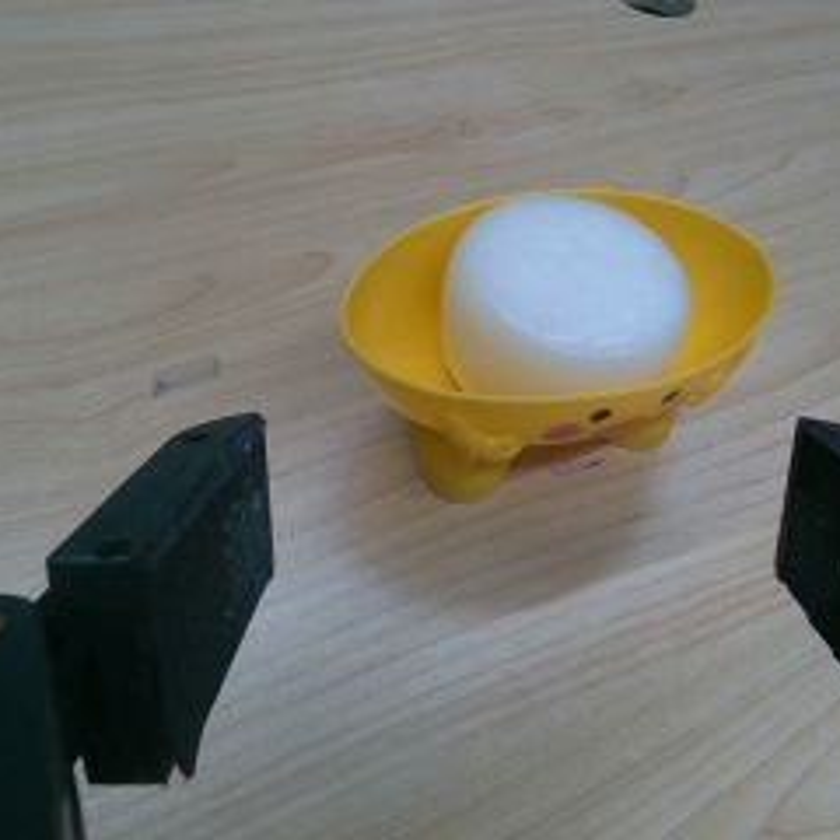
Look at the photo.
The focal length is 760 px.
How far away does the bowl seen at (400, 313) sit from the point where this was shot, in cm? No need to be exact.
Somewhere near 21 centimeters.
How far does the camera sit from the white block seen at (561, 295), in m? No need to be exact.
Close to 0.19 meters.
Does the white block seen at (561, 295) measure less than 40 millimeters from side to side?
No.
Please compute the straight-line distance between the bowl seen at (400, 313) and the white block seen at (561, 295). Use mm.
About 47 millimeters apart.
